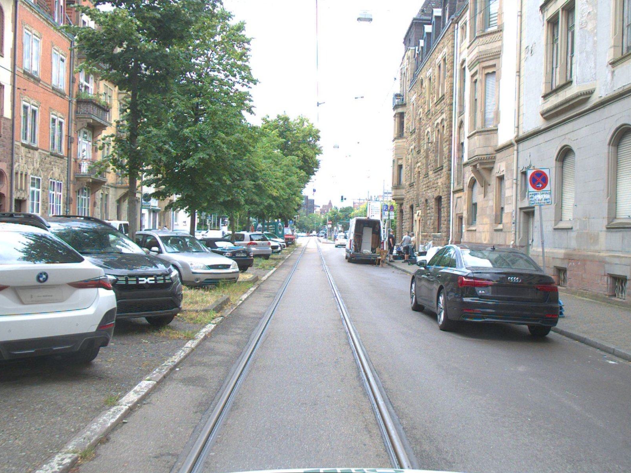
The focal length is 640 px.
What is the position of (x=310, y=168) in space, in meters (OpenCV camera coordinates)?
(-0.53, -6.50, 63.57)

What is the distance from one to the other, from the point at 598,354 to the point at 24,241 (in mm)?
7720

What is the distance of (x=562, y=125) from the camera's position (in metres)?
18.1

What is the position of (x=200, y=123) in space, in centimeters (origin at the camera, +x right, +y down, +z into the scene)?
(-356, -332, 1968)

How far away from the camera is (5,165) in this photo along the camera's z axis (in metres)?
30.9

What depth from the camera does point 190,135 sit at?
18814 millimetres

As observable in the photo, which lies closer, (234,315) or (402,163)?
(234,315)

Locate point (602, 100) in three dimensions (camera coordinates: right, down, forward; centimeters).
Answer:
(708, -320, 1565)

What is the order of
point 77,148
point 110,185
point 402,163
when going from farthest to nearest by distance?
point 402,163 > point 110,185 > point 77,148

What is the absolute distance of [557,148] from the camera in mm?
18567

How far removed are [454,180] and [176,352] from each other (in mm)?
25996

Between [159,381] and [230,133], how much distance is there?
14.1 m

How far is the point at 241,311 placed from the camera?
40.6ft

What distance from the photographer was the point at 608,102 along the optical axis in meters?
15.3

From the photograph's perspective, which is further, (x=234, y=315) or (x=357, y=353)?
(x=234, y=315)

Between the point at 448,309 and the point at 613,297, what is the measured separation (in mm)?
6609

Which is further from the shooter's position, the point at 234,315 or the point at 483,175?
the point at 483,175

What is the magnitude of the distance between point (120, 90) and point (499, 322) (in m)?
9.96

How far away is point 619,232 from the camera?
14.7 m

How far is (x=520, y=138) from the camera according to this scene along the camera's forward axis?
71.3 ft

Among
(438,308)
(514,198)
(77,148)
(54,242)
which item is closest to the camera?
(54,242)

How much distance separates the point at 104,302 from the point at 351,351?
3.53 meters

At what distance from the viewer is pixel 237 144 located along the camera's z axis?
2061 centimetres
